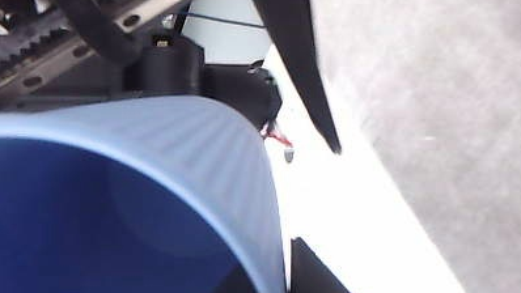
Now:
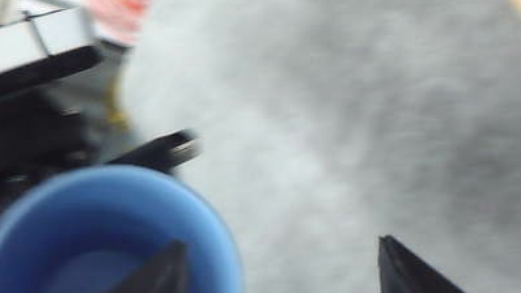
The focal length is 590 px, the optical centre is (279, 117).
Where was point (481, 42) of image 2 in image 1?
out of view
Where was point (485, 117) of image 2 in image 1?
out of view
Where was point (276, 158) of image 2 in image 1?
out of view
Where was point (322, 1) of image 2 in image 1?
out of view
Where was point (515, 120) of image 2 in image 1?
out of view
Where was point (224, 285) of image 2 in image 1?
moved
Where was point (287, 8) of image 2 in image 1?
out of view
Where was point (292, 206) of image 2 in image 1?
[432, 25]
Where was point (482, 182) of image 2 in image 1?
out of view
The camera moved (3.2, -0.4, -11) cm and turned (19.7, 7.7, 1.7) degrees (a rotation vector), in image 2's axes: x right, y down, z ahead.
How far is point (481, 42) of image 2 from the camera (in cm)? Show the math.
In image 1: out of view, so can't triangulate
Estimated depth ≈ 35.6 cm
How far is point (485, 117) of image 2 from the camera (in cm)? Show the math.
In image 1: out of view, so can't triangulate
Estimated depth ≈ 34.2 cm
